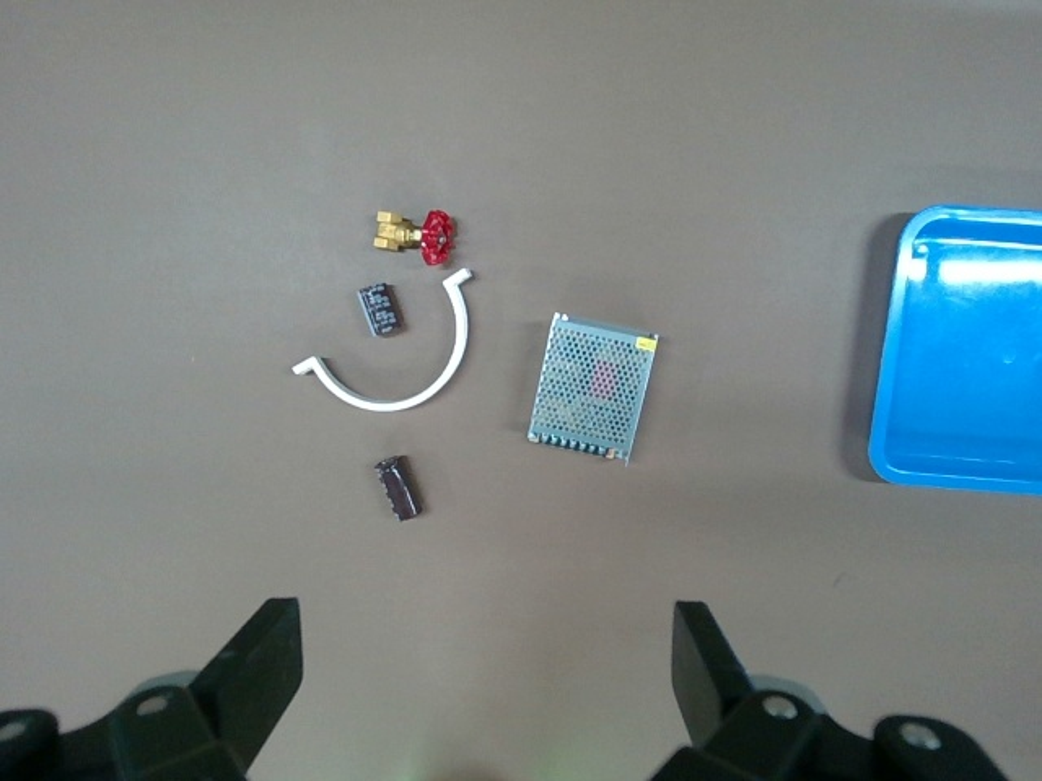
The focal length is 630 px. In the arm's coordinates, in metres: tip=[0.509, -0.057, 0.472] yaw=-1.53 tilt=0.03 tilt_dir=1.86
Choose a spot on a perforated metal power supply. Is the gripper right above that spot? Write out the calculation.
Perforated metal power supply: pixel (595, 375)
Spot straight below the gripper: (530, 413)
Error right in the image ≈ 0.062 m
Error up in the image ≈ 0.041 m
Image right, in the arm's axes = (cos(yaw), sin(yaw)) = (cos(-1.53), sin(-1.53)) = (0.041, -0.999)
Image up, in the arm's axes = (-sin(yaw), cos(yaw)) = (0.999, 0.041)
Move = error right × image right + error up × image up = 0.062 × (0.041, -0.999) + 0.041 × (0.999, 0.041) = (0.044, -0.060) m
Goal = tip + move = (0.509, -0.057) + (0.044, -0.060) = (0.553, -0.117) m
Length of the move = √(0.044² + (-0.060)²) = 0.074 m
Lined up (within 0.02 m)? 0.074 ≥ 0.02, so no
